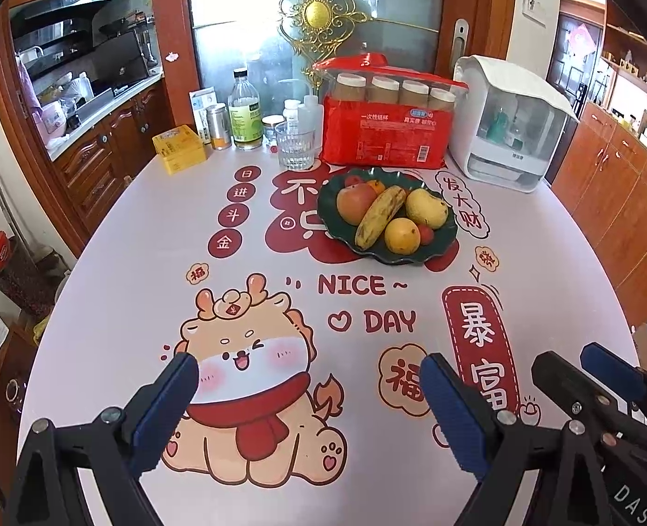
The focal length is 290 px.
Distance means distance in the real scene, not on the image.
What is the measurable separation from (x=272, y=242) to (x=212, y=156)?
1.119ft

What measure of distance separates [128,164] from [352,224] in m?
1.634

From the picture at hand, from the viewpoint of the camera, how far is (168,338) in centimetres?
31.9

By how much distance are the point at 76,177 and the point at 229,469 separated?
4.759 ft

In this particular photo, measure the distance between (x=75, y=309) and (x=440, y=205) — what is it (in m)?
0.618

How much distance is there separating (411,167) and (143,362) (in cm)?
62.5

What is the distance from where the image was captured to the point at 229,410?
0.885 feet

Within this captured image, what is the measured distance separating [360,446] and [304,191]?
42.8 centimetres

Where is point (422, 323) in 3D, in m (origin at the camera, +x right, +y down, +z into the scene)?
(0.130, 0.077, 0.352)

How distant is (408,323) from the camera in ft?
1.155

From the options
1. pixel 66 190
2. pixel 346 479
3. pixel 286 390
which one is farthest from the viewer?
pixel 66 190

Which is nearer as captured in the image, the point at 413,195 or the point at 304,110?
the point at 413,195

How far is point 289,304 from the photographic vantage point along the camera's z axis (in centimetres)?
36.3

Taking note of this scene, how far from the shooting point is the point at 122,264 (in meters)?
0.393

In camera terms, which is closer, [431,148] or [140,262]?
[140,262]

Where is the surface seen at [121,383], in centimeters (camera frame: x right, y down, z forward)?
(-25.3, 15.0, 27.0)

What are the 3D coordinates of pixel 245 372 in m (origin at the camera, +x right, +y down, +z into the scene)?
(-0.088, 0.124, 0.300)

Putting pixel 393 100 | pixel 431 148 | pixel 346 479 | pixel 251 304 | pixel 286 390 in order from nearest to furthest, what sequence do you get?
pixel 346 479 → pixel 286 390 → pixel 251 304 → pixel 393 100 → pixel 431 148

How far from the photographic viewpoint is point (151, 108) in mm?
1510

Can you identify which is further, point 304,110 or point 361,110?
point 304,110

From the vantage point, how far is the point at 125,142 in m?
1.309

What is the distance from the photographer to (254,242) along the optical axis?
0.431 meters

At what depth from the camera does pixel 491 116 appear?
0.486 m
